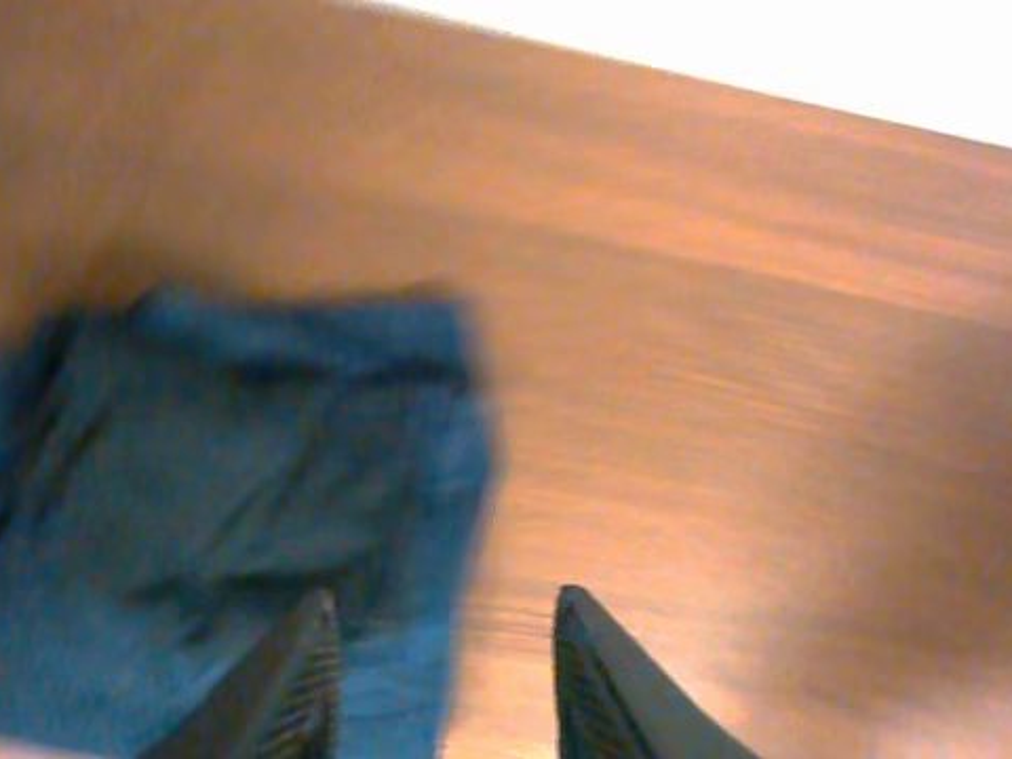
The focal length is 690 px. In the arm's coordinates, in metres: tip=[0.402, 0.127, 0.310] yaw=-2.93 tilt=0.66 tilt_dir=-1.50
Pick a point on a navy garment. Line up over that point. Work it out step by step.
Navy garment: at (226, 454)
Spot straight below the gripper: (393, 543)
Offset right in the picture: about -0.089 m
Offset up in the picture: about 0.046 m
Picture right, in the arm's axes = (cos(yaw), sin(yaw)) = (cos(-2.93), sin(-2.93)) = (-0.978, -0.210)
Picture up, in the arm's axes = (-sin(yaw), cos(yaw)) = (0.210, -0.978)
Move = offset right * picture right + offset up * picture up = -0.089 * (-0.978, -0.210) + 0.046 * (0.210, -0.978) = (0.097, -0.026) m
Goal = tip + move = (0.402, 0.127) + (0.097, -0.026) = (0.499, 0.101) m
Distance to move = sqrt(0.097^2 + (-0.026)^2) = 0.100 m
Lined up already (within 0.02 m)? 0.100 >= 0.02, so no
